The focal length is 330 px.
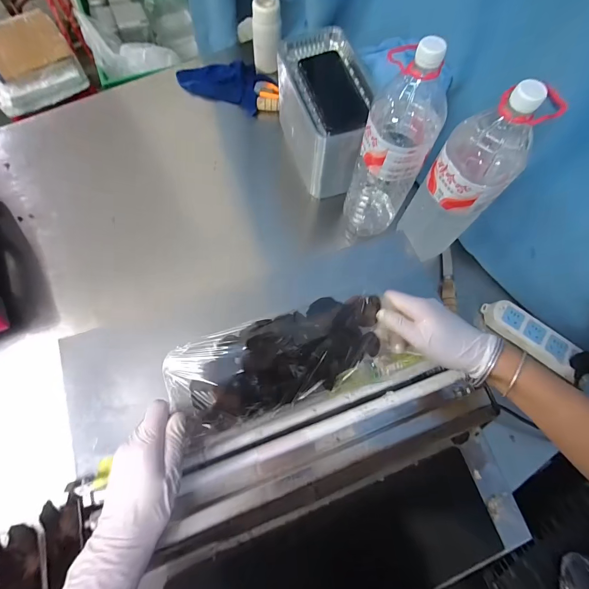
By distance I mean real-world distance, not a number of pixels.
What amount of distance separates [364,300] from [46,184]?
0.883m

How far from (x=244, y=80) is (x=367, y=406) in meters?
0.754

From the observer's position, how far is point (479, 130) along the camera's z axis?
415 mm

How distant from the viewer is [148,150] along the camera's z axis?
0.952 meters

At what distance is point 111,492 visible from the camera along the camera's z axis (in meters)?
0.297

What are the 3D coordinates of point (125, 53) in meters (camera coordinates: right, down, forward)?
(-0.493, -0.704, 0.959)

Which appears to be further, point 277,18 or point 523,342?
point 277,18

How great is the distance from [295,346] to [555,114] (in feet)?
1.329

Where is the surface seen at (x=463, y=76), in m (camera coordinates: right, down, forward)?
(0.276, -0.358, 0.538)

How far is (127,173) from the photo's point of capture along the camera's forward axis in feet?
3.116

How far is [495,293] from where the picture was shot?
637mm

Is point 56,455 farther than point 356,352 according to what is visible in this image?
Yes

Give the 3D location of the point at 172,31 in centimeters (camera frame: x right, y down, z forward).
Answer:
(-49.6, -106.9, 133.4)

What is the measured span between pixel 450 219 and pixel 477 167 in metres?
0.090

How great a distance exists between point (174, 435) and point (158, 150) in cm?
90.3

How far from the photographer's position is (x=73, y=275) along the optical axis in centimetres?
58.0

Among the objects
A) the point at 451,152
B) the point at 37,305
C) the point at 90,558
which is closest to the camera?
the point at 90,558

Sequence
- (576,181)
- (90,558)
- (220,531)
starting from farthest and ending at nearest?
1. (576,181)
2. (220,531)
3. (90,558)

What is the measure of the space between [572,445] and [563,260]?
1.293 feet

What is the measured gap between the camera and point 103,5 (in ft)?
3.627

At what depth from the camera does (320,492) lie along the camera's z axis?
1.276 ft

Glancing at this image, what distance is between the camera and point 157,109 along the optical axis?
0.902 m

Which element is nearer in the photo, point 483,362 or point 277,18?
point 483,362
